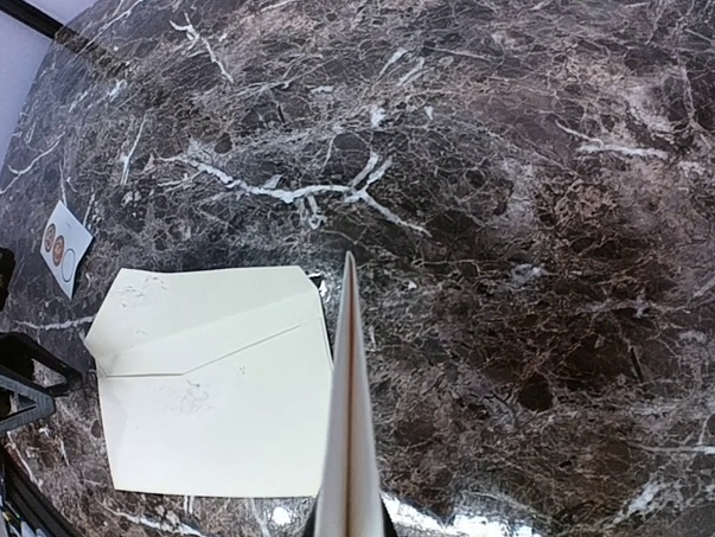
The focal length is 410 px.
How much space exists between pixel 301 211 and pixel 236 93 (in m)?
0.121

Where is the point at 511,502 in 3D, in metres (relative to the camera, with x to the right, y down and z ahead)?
(0.072, 0.108, 0.158)

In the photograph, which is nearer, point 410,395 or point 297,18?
point 410,395

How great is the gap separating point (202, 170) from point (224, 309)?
0.348ft

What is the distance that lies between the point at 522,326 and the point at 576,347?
0.028 m

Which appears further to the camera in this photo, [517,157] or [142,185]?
[142,185]

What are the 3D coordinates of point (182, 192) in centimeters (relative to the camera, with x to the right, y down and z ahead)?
(-12.8, -5.6, 27.6)

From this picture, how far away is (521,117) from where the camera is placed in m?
0.189

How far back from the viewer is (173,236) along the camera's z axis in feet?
0.887

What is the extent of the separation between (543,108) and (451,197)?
7.0cm

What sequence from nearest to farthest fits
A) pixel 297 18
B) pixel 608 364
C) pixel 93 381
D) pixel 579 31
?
1. pixel 608 364
2. pixel 579 31
3. pixel 297 18
4. pixel 93 381

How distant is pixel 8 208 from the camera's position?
17.71 inches

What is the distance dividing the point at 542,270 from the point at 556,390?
55 millimetres

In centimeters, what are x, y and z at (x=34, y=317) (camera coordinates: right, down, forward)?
(-35.9, 5.4, 35.2)

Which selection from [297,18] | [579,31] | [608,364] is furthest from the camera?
[297,18]

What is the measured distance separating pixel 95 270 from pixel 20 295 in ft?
0.644

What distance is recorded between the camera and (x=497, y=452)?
0.166m

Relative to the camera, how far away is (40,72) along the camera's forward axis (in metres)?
0.524

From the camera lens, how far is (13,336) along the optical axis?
254 mm

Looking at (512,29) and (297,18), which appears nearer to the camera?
(512,29)

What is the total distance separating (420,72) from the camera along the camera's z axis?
0.217 metres

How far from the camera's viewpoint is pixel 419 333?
19.2 centimetres

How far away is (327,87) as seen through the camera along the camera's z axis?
241 millimetres
